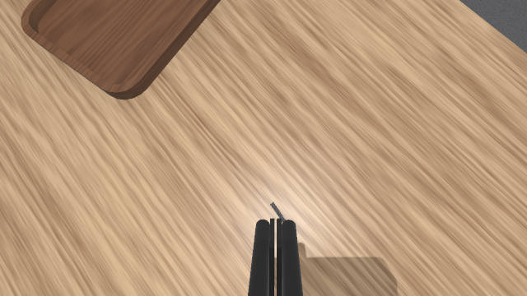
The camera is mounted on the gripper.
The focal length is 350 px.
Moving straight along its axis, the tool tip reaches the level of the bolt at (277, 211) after 94 mm.
